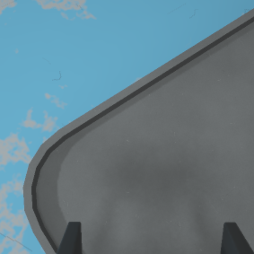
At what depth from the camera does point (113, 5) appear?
11.24 inches

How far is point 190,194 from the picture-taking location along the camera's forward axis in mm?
251

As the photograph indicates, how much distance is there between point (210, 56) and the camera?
274mm

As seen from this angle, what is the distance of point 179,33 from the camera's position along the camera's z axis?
281 mm

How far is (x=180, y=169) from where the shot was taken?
0.255 metres

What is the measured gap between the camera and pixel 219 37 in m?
0.263

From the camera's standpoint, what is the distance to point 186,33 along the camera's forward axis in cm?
28.1

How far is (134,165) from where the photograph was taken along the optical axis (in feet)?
0.837
